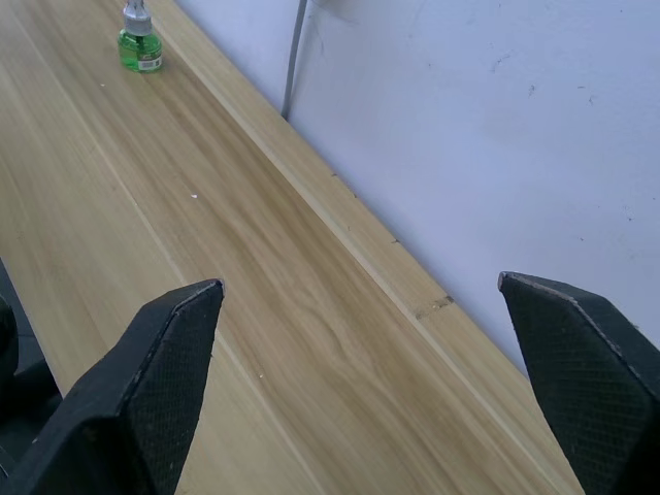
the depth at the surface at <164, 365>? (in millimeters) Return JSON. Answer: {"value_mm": 68}
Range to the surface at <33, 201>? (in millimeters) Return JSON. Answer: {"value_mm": 320}
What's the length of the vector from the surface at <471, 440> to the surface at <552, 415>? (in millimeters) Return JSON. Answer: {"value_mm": 248}
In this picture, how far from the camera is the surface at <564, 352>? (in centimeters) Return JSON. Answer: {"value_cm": 7.6}
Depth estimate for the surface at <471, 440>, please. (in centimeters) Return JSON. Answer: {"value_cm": 29.5}
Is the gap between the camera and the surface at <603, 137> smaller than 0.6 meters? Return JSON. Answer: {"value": true}
